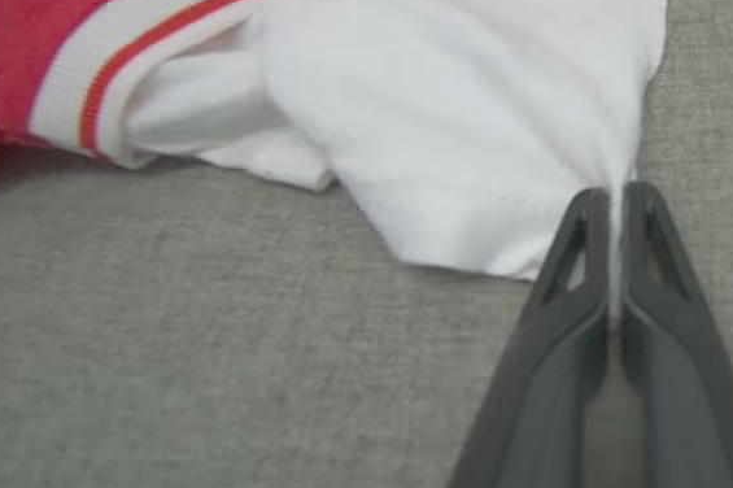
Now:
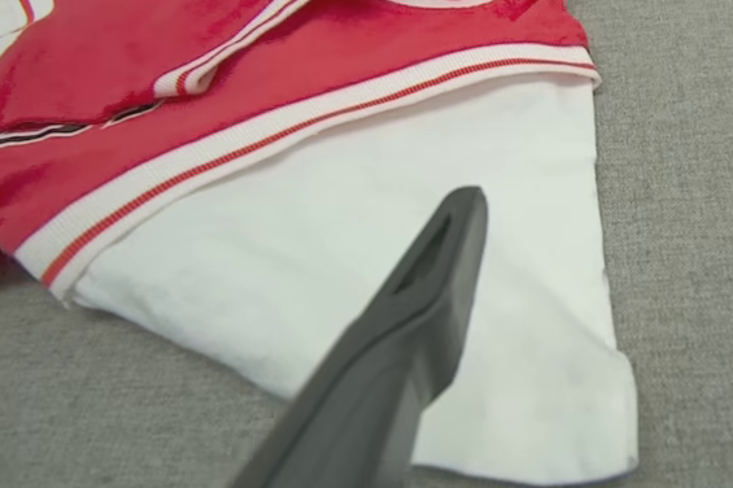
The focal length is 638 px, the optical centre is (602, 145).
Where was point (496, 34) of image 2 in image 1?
moved
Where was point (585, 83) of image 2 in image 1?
moved
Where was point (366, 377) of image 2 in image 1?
on the gripper
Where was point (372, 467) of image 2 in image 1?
on the gripper
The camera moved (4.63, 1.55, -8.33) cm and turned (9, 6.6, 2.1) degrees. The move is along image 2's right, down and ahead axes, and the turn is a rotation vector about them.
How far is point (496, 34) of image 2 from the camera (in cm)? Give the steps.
In image 1: it moved, so can't triangulate
Depth by eye ≈ 21.7 cm
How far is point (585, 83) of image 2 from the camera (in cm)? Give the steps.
In image 1: it moved, so can't triangulate
Depth by eye ≈ 20.8 cm
